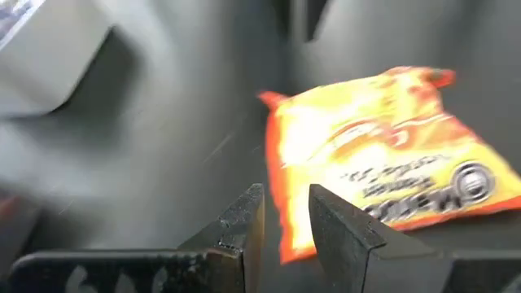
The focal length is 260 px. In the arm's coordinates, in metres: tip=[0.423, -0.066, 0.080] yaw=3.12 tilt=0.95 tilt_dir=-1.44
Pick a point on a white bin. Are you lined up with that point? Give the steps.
White bin: at (51, 43)
Spot straight below the gripper: (300, 232)
Offset right in the image ≈ -0.262 m
Offset up in the image ≈ 0.221 m
Image right, in the arm's axes = (cos(yaw), sin(yaw)) = (cos(3.12), sin(3.12)) = (-1.000, 0.022)
Image up, in the arm's axes = (-sin(yaw), cos(yaw)) = (-0.022, -1.000)
Move = offset right × image right + offset up × image up = -0.262 × (-1.000, 0.022) + 0.221 × (-0.022, -1.000) = (0.257, -0.227) m
Target = tip + move = (0.423, -0.066) + (0.257, -0.227) = (0.680, -0.293) m
Distance to move = √(0.257² + (-0.227)²) = 0.343 m
Lined up (within 0.02 m)? 0.343 ≥ 0.02, so no
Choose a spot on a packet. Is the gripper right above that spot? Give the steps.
Packet: at (366, 138)
Spot straight below the gripper: (300, 232)
Offset right in the image ≈ 0.045 m
Offset up in the image ≈ 0.049 m
Image right, in the arm's axes = (cos(yaw), sin(yaw)) = (cos(3.12), sin(3.12)) = (-1.000, 0.022)
Image up, in the arm's axes = (-sin(yaw), cos(yaw)) = (-0.022, -1.000)
Move = offset right × image right + offset up × image up = 0.045 × (-1.000, 0.022) + 0.049 × (-0.022, -1.000) = (-0.046, -0.048) m
Target = tip + move = (0.423, -0.066) + (-0.046, -0.048) = (0.377, -0.114) m
Distance to move = √((-0.046)² + (-0.048)²) = 0.066 m
Lined up (within 0.02 m)? 0.066 ≥ 0.02, so no
